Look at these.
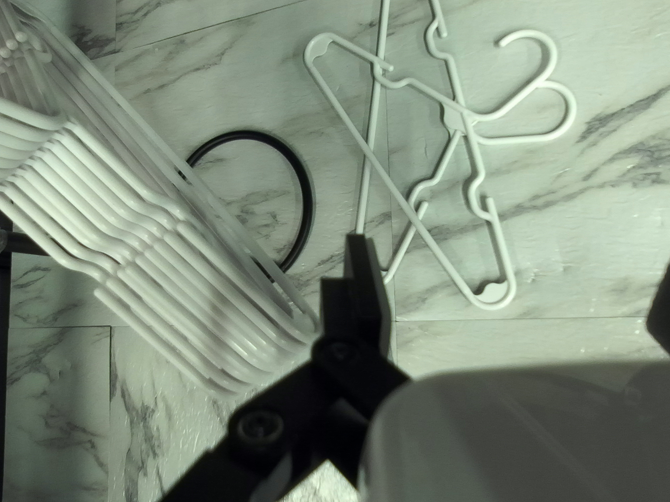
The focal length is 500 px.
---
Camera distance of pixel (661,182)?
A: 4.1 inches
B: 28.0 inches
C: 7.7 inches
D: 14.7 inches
D

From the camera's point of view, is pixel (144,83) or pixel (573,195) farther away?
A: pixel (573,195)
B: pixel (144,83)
B

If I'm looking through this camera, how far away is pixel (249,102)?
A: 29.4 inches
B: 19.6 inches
B

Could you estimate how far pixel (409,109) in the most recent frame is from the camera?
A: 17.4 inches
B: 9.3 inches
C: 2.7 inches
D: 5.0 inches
A

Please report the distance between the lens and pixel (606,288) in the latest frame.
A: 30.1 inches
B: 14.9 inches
B

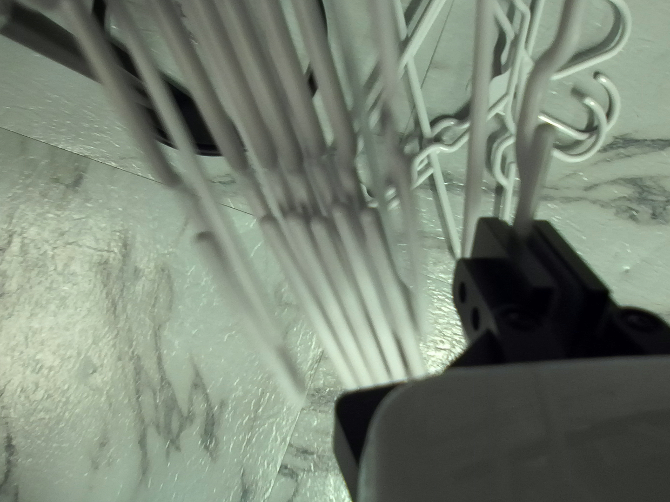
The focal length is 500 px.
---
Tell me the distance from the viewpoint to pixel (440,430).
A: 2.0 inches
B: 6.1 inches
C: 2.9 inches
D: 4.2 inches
C

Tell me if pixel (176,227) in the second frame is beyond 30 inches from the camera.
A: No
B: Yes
A

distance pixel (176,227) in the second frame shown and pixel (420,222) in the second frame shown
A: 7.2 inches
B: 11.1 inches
A

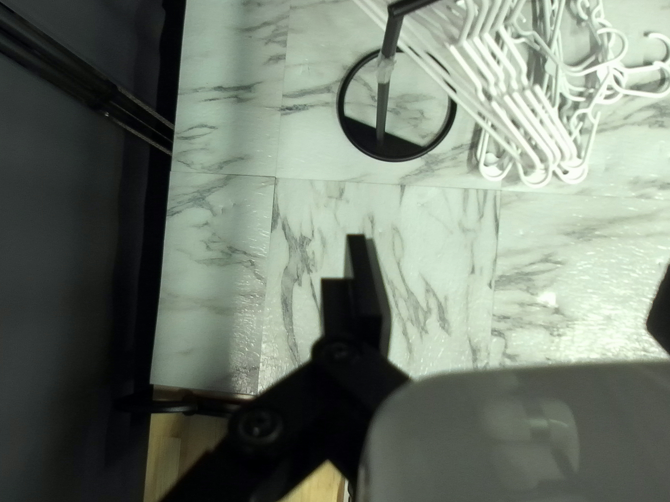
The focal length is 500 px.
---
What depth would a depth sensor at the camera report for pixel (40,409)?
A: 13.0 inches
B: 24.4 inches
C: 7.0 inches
B

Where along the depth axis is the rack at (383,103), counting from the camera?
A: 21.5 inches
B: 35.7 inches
A

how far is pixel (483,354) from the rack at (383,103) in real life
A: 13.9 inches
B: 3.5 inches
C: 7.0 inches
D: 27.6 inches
A

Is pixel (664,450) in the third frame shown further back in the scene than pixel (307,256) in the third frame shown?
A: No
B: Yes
A

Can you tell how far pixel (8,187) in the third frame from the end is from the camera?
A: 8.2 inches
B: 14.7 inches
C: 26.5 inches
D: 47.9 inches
A

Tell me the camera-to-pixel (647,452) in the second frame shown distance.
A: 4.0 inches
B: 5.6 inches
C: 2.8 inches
C

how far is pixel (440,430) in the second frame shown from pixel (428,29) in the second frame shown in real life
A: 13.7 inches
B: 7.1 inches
A

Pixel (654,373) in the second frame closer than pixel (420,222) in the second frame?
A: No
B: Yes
B

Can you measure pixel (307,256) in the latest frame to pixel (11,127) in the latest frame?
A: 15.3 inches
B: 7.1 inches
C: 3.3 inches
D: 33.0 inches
A

